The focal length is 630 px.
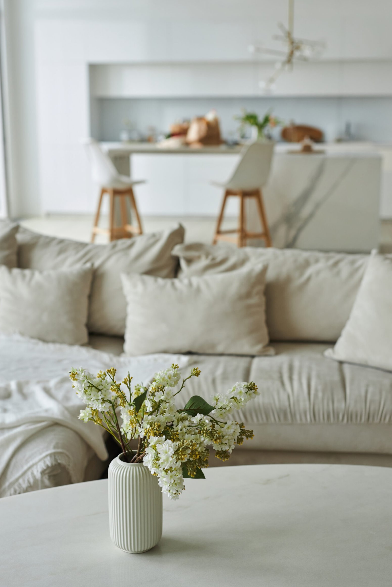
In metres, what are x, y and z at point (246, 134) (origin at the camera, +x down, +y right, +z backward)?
(-2.00, 0.63, -7.94)

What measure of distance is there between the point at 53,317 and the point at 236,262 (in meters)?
0.76

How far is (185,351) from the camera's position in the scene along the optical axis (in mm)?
2370

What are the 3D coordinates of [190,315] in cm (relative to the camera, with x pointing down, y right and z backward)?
(8, -2, -234)

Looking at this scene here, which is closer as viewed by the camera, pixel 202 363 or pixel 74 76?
pixel 202 363

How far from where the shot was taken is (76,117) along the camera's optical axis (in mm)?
7520

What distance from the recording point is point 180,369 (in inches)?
86.6

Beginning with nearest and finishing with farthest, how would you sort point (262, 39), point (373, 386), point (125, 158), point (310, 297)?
point (373, 386), point (310, 297), point (125, 158), point (262, 39)

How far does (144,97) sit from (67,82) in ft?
3.40

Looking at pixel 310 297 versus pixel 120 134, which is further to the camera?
pixel 120 134

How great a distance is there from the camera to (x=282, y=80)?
7.47 meters

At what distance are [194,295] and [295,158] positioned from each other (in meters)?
3.36

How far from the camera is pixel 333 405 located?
1.99 metres

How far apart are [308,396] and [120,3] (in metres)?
6.43

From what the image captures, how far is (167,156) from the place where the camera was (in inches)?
299

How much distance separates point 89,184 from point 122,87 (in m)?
1.23

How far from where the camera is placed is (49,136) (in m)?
7.59

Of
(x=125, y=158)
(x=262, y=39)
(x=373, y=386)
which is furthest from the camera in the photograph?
(x=262, y=39)

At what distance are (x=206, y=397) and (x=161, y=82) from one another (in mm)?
6289

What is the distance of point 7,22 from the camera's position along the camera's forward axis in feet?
24.0

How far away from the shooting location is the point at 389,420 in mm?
1976

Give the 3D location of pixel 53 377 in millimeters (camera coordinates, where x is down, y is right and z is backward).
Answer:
(288, -486, -2166)
